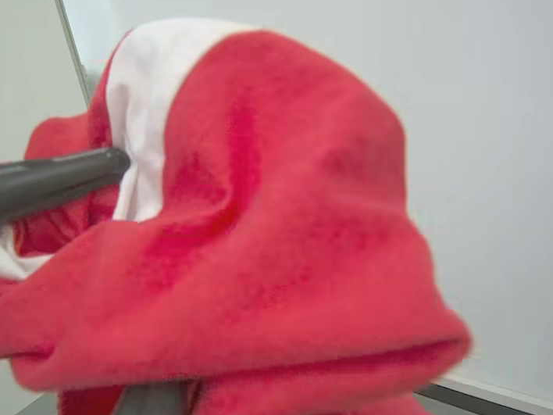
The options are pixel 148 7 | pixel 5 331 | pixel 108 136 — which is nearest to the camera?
pixel 5 331

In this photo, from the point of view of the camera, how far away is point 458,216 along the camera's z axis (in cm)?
61.9

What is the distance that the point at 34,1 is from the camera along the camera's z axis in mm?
631

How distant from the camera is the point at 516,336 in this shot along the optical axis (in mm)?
629

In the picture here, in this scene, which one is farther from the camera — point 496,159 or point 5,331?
point 496,159

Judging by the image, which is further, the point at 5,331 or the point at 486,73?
the point at 486,73

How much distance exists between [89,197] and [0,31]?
0.723 m

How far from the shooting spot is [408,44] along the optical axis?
577 millimetres

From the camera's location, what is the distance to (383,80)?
612 millimetres

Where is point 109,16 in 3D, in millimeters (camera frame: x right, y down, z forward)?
(-401, -464, 901)

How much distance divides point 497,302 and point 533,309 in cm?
4.7

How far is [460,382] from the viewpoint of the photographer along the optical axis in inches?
27.79

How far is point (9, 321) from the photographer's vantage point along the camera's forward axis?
0.075 meters

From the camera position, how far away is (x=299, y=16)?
0.649 meters

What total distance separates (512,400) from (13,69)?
1.020 meters

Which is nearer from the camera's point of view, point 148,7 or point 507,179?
point 507,179

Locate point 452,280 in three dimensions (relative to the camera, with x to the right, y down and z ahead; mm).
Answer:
(282, 119, 659)

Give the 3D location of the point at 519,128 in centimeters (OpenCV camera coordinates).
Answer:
(30.2, -9.8, 53.9)

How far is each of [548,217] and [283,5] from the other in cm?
49.7

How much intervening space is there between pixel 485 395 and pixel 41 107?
0.948 m

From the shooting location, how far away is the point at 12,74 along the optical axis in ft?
2.025

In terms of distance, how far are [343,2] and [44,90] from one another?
0.521 metres

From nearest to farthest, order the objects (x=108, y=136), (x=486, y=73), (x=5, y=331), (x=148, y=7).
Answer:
(x=5, y=331)
(x=108, y=136)
(x=486, y=73)
(x=148, y=7)
